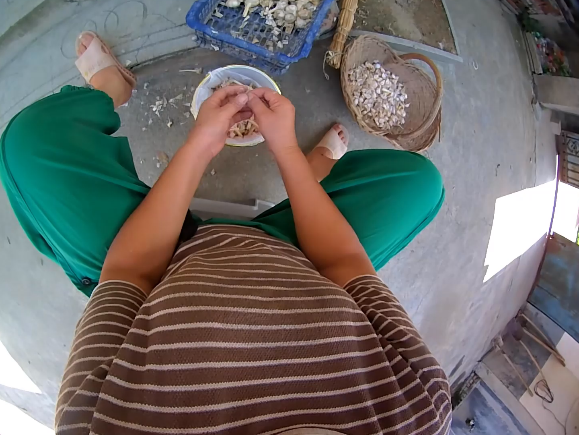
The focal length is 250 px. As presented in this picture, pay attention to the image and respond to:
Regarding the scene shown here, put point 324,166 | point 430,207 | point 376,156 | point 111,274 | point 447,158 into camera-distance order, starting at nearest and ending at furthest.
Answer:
point 111,274, point 430,207, point 376,156, point 324,166, point 447,158

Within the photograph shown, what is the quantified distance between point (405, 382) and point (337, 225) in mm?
252

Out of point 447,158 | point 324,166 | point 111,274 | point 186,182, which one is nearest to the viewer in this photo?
point 111,274

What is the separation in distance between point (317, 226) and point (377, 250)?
136mm

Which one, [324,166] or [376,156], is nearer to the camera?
[376,156]

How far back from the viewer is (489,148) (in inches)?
46.41

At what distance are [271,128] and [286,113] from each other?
3.5cm

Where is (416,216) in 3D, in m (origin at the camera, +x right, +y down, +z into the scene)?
(0.226, -0.003, 0.400)

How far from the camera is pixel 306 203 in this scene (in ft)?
1.255

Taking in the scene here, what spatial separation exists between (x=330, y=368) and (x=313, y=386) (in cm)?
2.2

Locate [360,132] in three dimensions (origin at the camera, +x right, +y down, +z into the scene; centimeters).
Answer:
(26.7, -31.4, 86.2)

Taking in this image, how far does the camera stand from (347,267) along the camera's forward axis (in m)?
0.374

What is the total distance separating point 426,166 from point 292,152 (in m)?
0.237

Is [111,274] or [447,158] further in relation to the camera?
[447,158]

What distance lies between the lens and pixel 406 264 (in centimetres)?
113.7

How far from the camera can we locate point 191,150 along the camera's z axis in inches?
12.72

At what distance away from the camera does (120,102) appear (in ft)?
1.465

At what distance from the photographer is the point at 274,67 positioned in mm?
544

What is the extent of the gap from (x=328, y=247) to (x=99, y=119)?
0.424 meters

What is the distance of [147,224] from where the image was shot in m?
0.279

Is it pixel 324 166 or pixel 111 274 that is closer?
pixel 111 274

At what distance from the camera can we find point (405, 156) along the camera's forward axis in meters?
0.402

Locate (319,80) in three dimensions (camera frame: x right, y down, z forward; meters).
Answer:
(0.109, -0.461, 0.746)
